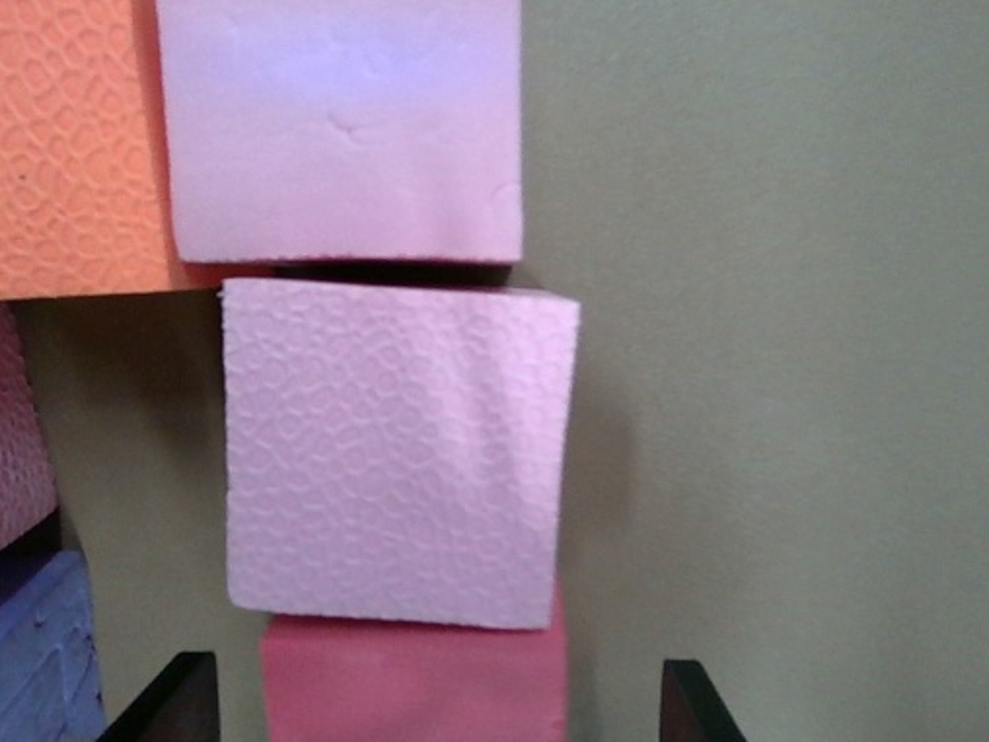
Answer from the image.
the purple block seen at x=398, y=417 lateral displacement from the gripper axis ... left by 0.5 centimeters
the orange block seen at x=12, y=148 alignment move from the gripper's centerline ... left by 6.8 centimeters, up by 10.9 centimeters
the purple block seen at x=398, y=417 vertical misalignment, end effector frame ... up by 6.4 centimeters
